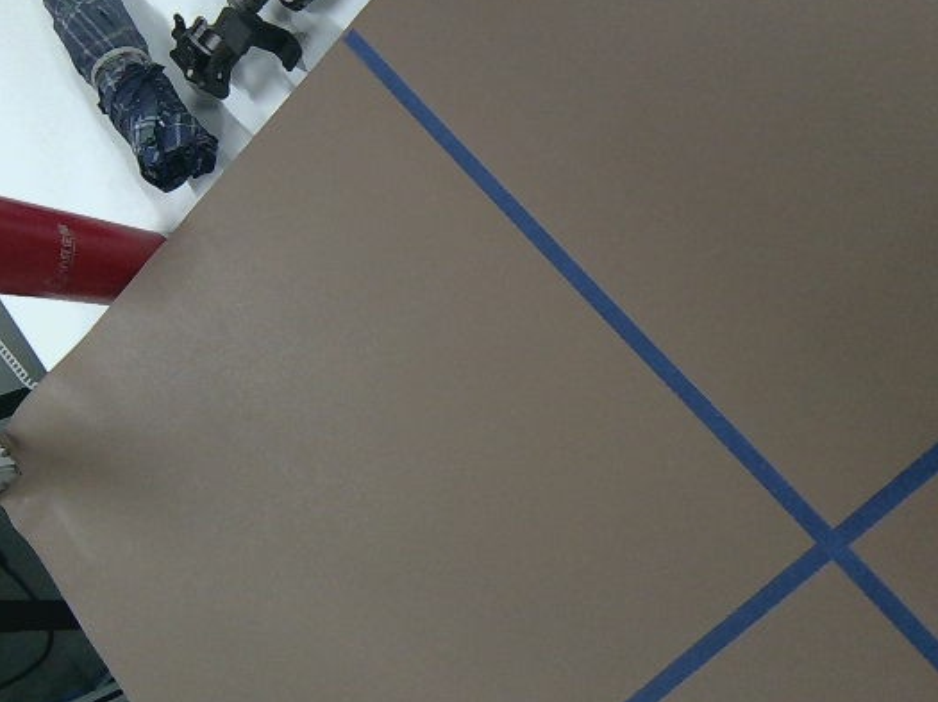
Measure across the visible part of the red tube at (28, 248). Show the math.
Actual span ≈ 5.9 cm
Opposite edges: (18, 293), (38, 206)
Span in pixels = √((38 − 18)² + (293 − 206)²) = 89 px
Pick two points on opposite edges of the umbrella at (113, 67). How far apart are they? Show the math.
Actual span ≈ 5.2 cm
Opposite edges: (89, 83), (147, 47)
Span in pixels = √((147 − 89)² + (83 − 47)²) = 68 px
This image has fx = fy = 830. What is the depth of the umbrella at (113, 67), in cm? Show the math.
Depth = focal length × actual span / span in pixels = 830 × 5.2 / 68 = 63.5 cm
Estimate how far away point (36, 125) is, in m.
0.722
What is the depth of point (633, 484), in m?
0.437
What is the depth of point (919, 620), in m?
0.388
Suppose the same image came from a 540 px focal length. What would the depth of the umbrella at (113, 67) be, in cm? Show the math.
Depth = focal length × actual span / span in pixels = 540 × 5.2 / 68 = 41.3 cm
